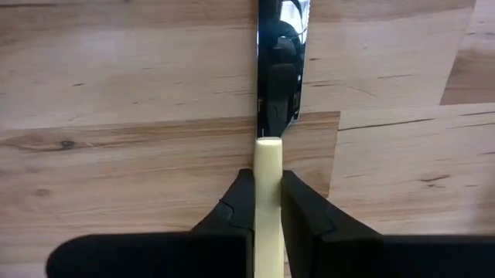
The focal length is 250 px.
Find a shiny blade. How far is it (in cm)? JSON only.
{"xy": [282, 14], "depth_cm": 7.2}
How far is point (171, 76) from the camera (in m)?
0.079
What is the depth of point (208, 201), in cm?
10.5
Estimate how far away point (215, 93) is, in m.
0.082
